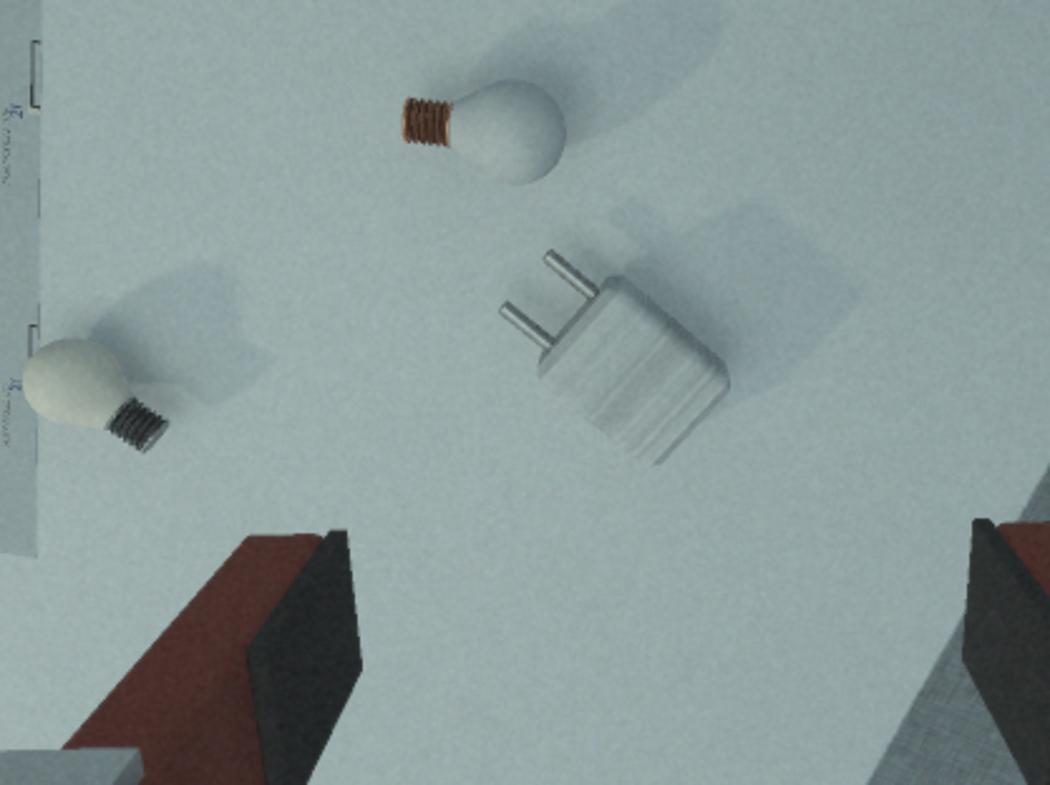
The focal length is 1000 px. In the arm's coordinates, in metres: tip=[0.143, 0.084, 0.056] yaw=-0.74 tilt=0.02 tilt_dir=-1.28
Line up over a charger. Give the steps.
Charger: pixel (625, 366)
Spot straight below the gripper: (647, 339)
Gap right in the picture ≈ -0.007 m
Gap up in the picture ≈ -0.007 m
Picture right, in the arm's axes = (cos(yaw), sin(yaw)) = (cos(-0.74), sin(-0.74)) = (0.738, -0.674)
Picture up, in the arm's axes = (-sin(yaw), cos(yaw)) = (0.674, 0.738)
Move = gap right × picture right + gap up × picture up = -0.007 × (0.738, -0.674) + (-0.007) × (0.674, 0.738) = (-0.010, 0.000) m
Goal = tip + move = (0.143, 0.084) + (-0.010, 0.000) = (0.133, 0.084) m
Length of the move = √((-0.010)² + 0.000²) = 0.010 m
Already lined up (within 0.02 m)? 0.010 < 0.02, so yes
